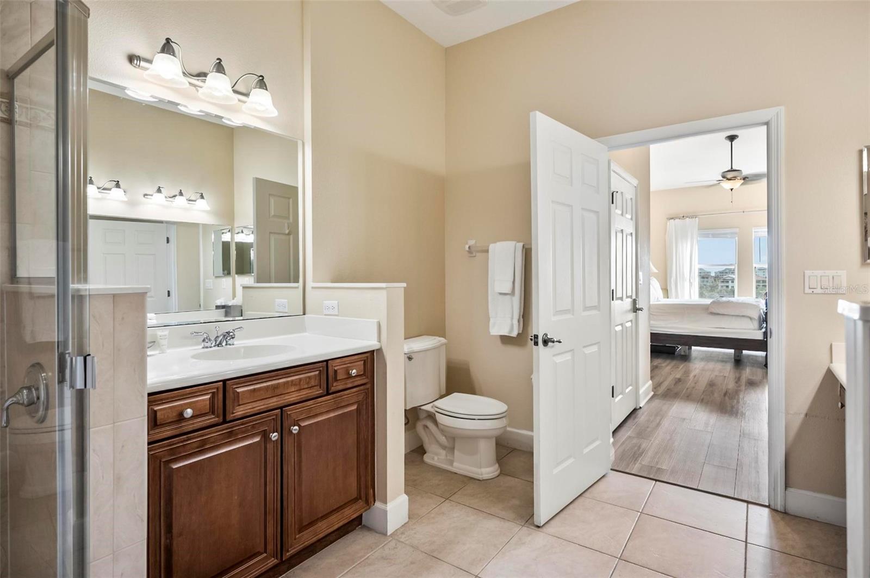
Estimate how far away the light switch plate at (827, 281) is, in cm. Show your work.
Opposite edges: (803, 282), (846, 282)
Actual size: about 21.6 cm
Size in pixels = 846 - 803 = 43 px
Focal length: about 430 px
Depth = focal length * actual size / size in pixels = 430 * 21.6 / 43 = 216.0 cm
